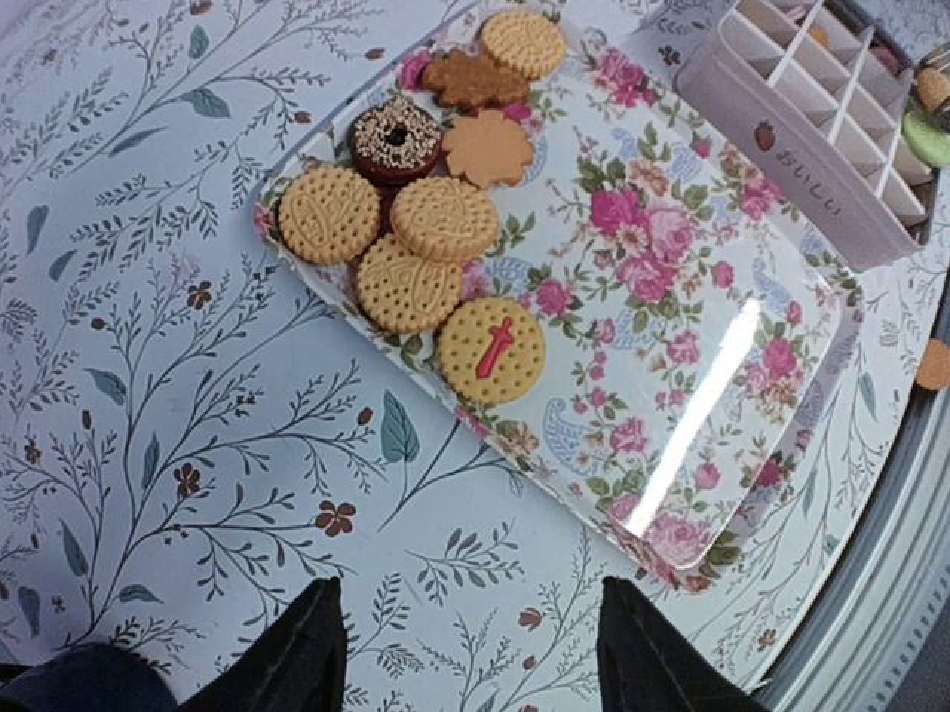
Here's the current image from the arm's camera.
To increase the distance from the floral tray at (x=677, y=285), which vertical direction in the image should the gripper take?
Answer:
down
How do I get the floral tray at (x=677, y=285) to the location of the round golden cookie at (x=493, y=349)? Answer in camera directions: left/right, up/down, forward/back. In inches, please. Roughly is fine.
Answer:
left 4 in, down 1 in, back 1 in
